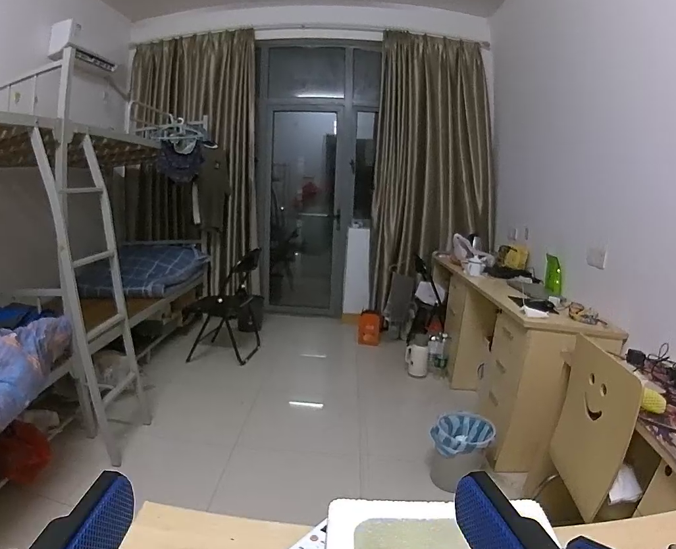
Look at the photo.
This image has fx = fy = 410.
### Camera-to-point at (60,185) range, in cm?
Around 138 cm

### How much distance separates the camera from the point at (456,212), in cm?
Around 351 cm

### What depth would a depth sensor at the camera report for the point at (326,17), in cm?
Around 324 cm

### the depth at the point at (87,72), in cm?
Around 269 cm

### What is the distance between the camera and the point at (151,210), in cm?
Around 351 cm

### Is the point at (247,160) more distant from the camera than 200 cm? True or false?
True

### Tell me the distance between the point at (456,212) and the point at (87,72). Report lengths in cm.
Around 343 cm

